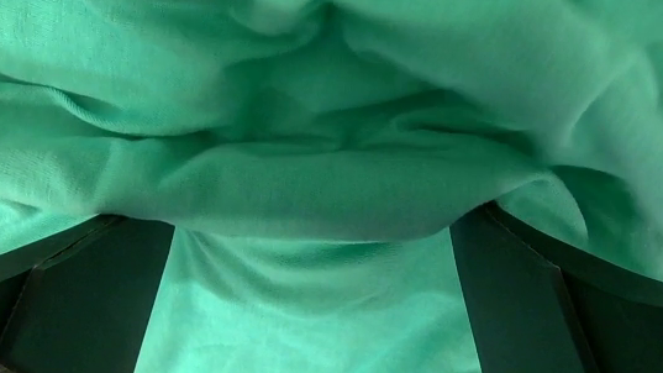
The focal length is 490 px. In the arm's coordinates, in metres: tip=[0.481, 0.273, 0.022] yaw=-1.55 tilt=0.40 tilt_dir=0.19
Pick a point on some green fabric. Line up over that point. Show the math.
Green fabric: pixel (282, 51)
Spot straight below the gripper: (310, 199)
Gap right in the image ≈ -0.005 m
Gap up in the image ≈ 0.050 m
Image right, in the arm's axes = (cos(yaw), sin(yaw)) = (cos(-1.55), sin(-1.55)) = (0.021, -1.000)
Image up, in the arm's axes = (-sin(yaw), cos(yaw)) = (1.000, 0.021)
Move = gap right * image right + gap up * image up = -0.005 * (0.021, -1.000) + 0.050 * (1.000, 0.021) = (0.050, 0.006) m
Goal = tip + move = (0.481, 0.273) + (0.050, 0.006) = (0.531, 0.279) m
Distance to move = sqrt(0.050^2 + 0.006^2) = 0.050 m
Lined up before the move (within 0.02 m)? 0.050 >= 0.02, so no
